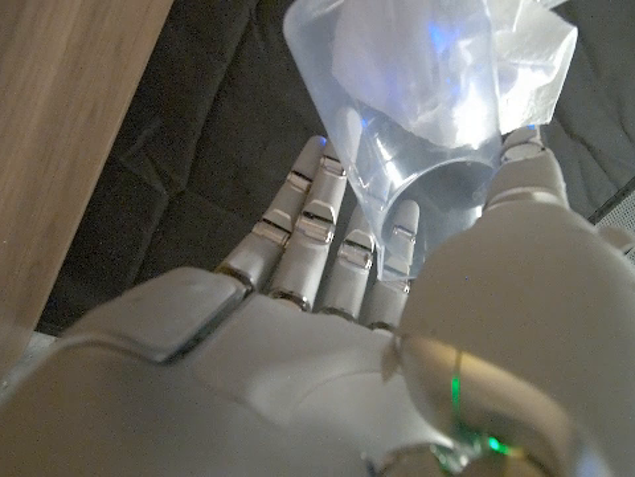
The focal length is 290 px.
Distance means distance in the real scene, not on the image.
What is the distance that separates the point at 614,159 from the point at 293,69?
645 mm

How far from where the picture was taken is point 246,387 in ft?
0.19

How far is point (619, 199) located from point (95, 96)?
0.92 metres

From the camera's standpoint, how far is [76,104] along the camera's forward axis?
0.35 metres

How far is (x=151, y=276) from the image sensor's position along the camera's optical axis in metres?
0.62

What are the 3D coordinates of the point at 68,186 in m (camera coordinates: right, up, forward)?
(-0.312, 0.060, 0.430)

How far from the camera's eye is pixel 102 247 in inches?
23.20

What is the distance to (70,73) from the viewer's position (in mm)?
316

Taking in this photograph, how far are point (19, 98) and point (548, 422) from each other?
0.38 m

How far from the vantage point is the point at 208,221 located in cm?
57.5

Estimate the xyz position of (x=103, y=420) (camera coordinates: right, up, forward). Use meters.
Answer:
(-0.034, -0.027, 0.052)

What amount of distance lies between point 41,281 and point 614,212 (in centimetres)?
108.4

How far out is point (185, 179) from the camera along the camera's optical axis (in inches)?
21.12

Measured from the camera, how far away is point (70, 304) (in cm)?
64.1

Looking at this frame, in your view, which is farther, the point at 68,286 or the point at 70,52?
the point at 68,286

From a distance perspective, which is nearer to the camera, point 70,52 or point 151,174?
point 70,52
